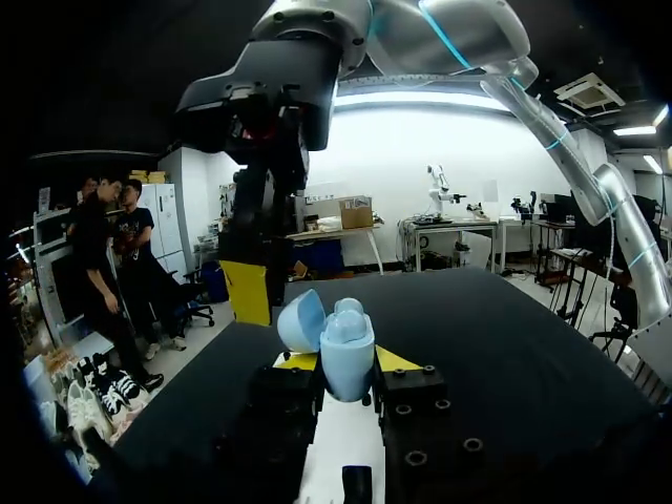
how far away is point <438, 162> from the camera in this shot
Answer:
around 8.9 feet
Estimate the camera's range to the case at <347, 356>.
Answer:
around 0.3 feet
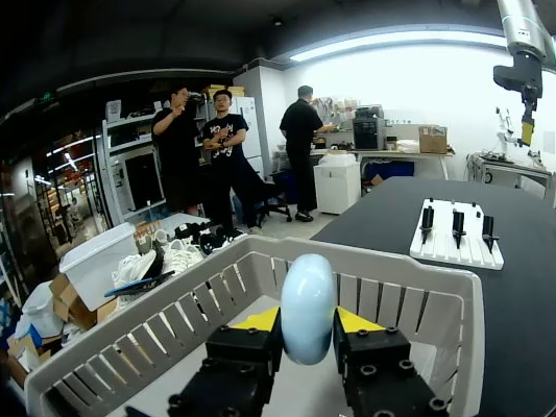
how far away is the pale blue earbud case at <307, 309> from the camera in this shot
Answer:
around 0.3 feet
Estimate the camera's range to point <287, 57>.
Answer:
around 11.3 feet
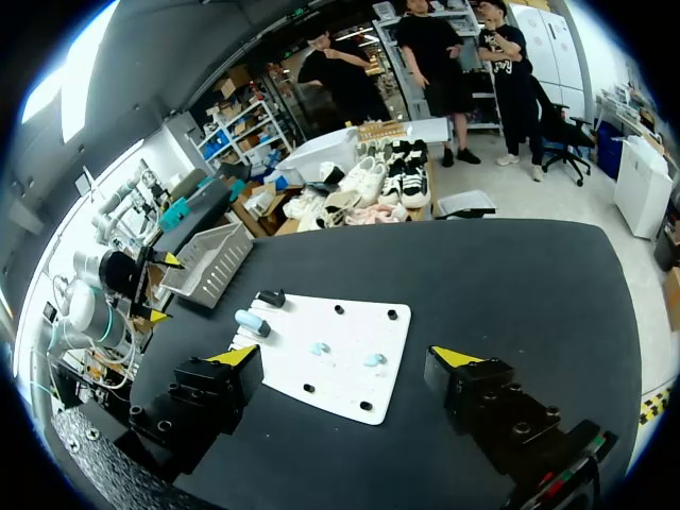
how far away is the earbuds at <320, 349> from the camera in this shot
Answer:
around 0.9 feet
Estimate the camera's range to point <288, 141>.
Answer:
around 10.3 feet
